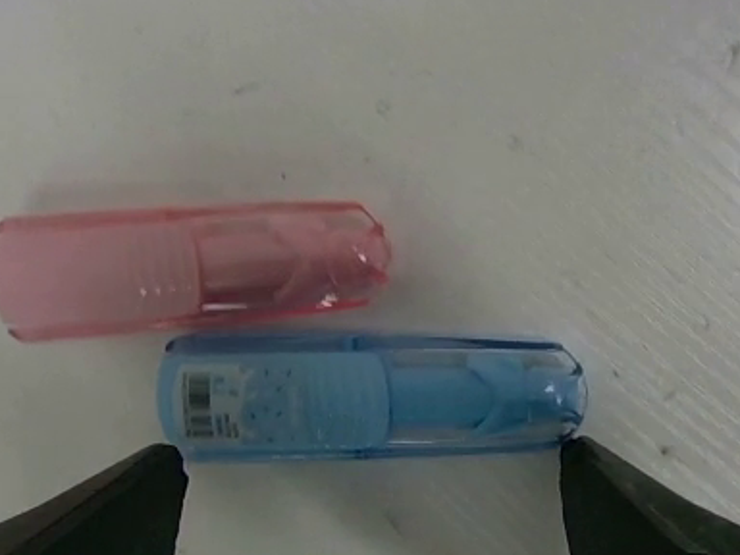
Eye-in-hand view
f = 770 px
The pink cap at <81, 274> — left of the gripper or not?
Yep.

